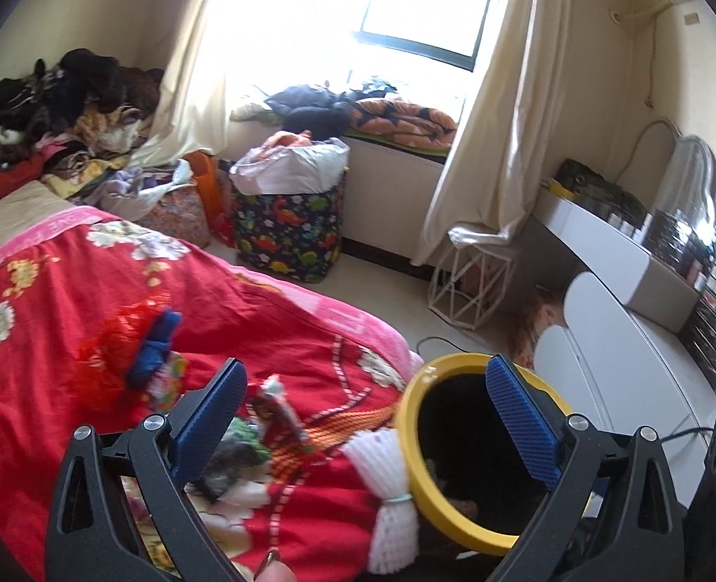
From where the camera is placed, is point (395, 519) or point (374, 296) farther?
point (374, 296)

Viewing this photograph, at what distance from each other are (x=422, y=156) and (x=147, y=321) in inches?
54.38

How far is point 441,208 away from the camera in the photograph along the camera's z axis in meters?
1.230

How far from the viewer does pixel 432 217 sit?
125.3 cm

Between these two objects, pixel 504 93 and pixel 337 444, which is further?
pixel 504 93

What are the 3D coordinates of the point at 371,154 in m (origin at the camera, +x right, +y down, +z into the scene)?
(0.063, -0.670, 1.342)

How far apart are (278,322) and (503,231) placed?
1.078 metres

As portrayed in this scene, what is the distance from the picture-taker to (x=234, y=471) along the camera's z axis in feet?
0.575

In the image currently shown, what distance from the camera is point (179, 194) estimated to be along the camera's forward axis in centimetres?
114.1

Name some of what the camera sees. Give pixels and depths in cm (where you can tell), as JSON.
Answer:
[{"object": "window", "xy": [419, 19]}, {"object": "red bed", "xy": [228, 320], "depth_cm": 32.4}]

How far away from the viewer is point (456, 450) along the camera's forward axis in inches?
16.23

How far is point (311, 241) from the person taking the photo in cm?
121.6

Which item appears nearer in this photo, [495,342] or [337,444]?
[337,444]

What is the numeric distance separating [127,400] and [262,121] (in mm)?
1619

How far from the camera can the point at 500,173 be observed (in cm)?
108.3

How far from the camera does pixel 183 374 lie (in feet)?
0.805

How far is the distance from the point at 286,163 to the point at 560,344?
1.119 m

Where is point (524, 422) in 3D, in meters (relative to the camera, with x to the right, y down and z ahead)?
(0.052, 0.042, 0.076)
